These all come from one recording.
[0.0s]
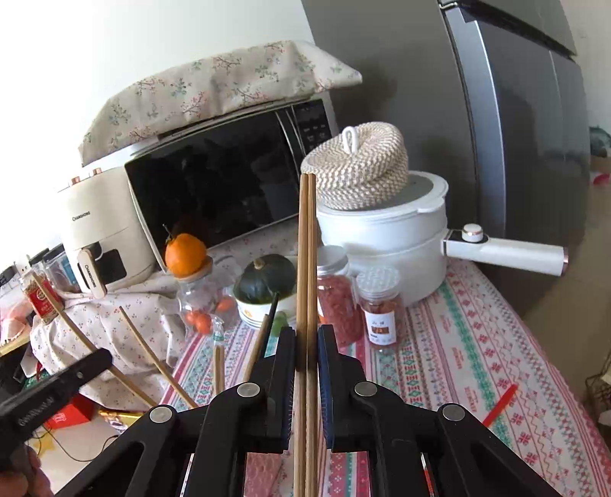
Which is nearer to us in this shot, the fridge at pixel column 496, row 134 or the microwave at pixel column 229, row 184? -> the fridge
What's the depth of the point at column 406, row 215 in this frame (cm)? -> 36.2 cm
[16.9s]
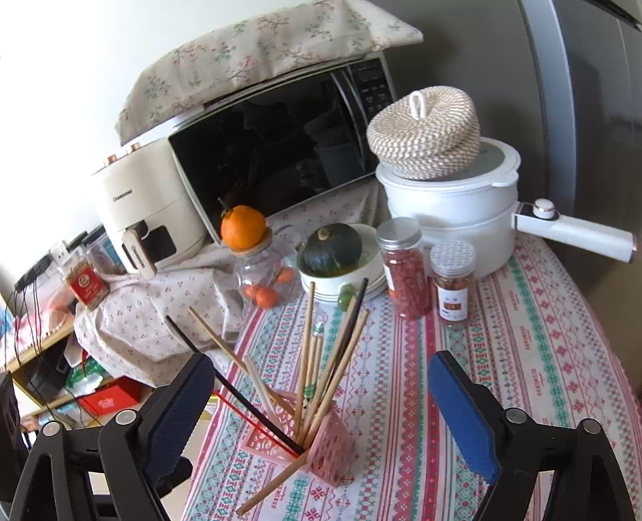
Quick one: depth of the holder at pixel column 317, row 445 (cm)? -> 22.6 cm
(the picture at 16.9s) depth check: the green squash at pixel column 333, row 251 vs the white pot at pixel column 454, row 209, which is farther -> the green squash
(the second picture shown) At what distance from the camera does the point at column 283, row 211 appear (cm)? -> 61.2 cm
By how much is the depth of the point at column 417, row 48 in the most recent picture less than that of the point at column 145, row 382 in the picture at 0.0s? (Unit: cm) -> 8.9 cm
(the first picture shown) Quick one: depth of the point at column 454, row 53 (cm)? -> 37.3 cm
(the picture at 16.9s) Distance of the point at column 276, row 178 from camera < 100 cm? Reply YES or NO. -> YES
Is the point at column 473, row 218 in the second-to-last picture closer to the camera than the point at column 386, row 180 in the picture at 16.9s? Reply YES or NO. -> NO
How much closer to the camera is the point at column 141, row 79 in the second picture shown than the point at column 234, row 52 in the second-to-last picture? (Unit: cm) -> 8.2 cm
